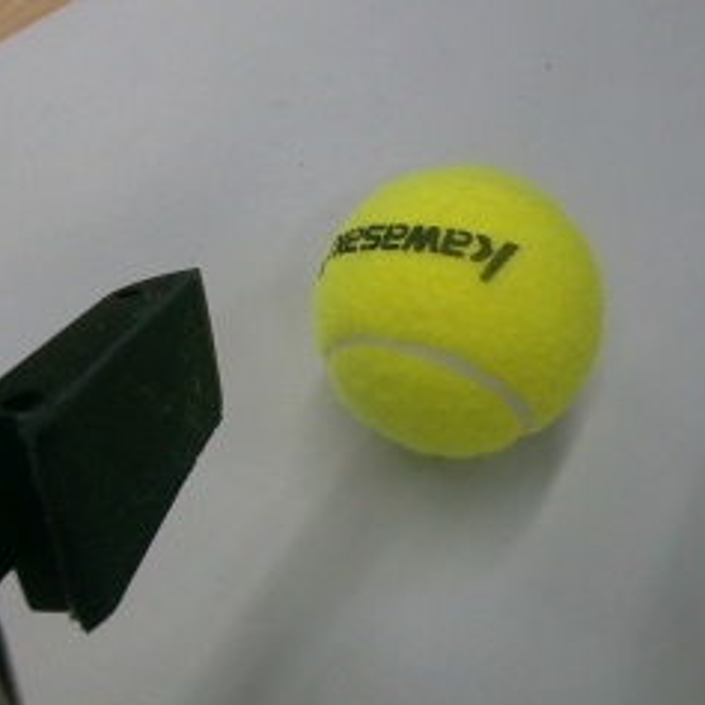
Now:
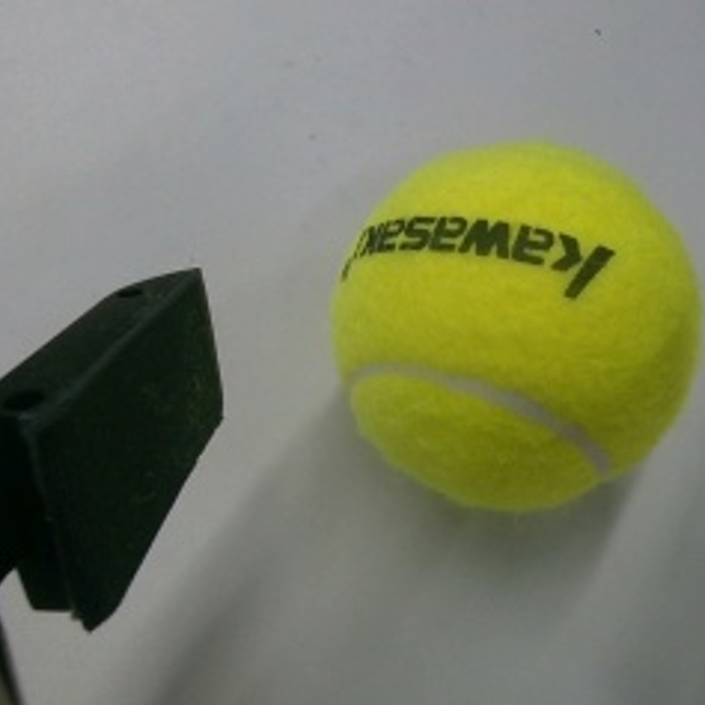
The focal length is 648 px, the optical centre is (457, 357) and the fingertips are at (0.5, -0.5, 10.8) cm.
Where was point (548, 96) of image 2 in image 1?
[504, 124]
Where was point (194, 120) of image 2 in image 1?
[203, 154]
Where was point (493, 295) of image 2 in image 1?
[427, 281]
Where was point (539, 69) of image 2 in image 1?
[497, 101]
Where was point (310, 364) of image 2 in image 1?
[299, 351]
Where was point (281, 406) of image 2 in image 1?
[275, 386]
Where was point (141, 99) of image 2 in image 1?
[158, 138]
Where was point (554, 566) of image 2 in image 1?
[501, 510]
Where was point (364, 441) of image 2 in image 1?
[340, 405]
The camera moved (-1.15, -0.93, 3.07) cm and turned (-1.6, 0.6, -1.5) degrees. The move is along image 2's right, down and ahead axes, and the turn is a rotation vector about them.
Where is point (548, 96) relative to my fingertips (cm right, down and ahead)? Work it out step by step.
In image 1: (504, 124)
Lens distortion: small
Without the rotation = (504, 124) rotated by (1.6, -0.6, 1.5) degrees = (504, 105)
Shift in x = 504 − 548 = -44 px
Pixels from centre = 504 − 457 = 47 px
Depth = (focal length × move right − pixels from centre × move ahead) / shift = (648 × (-1.15) − 47 × 3.07) / (-44) = (-745.2 − 144.29) / (-44) = -889.49 / (-44) = 20.2 cm
Right of the camera = (x − centre x) × depth / focal length = (548 − 457) × 20.2 / 648 = 2.8 cm
Down from the camera = (y − centre y) × depth / focal length = (96 − 357) × 20.2 / 648 = -8.1 cm
From the fingertips = (right, down, depth) − fingertips = (2.8, -8.1, 20.2) − (0.5, -0.5, 10.8) = (2.3, -7.6, 9.4) cm
Would closing now pinch that exact spot? no
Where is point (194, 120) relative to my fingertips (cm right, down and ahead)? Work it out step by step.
In image 1: (203, 154)
Lens distortion: small
Without the rotation = (203, 154) rotated by (1.6, -0.6, 1.5) degrees = (198, 126)
Shift in y = 126 − 120 = 6 px, too small to triangulate
Depth by eye ≈ 17.4 cm
Right of the camera = (x − centre x) × depth / focal length = (194 − 457) × 17.4 / 648 = -7.1 cm
Down from the camera = (y − centre y) × depth / focal length = (120 − 357) × 17.4 / 648 = -6.4 cm
From the fingertips = (right, down, depth) − fingertips = (-7.1, -6.4, 17.4) − (0.5, -0.5, 10.8) = (-7.6, -5.9, 6.6) cm
Would closing now pinch that exact spot? no
